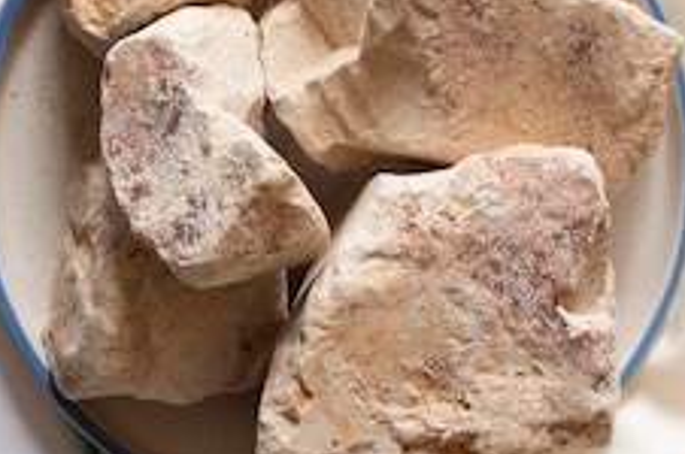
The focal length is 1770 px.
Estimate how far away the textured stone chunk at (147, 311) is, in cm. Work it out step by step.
Endpoints: (98, 160), (98, 400)
True size ≈ 11.5 cm
Size in pixels = 400 − 160 = 240 px
Distance from the camera = focal length × true size ÷ size in pixels = 1770 × 11.5 ÷ 240 = 84.8 cm
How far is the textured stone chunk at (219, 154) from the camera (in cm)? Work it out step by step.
Endpoints: (153, 22), (248, 281)
True size ≈ 12.1 cm
Size in pixels = √((248 − 153)² + (281 − 22)²) = 276 px
Distance from the camera = focal length × true size ÷ size in pixels = 1770 × 12.1 ÷ 276 = 77.6 cm
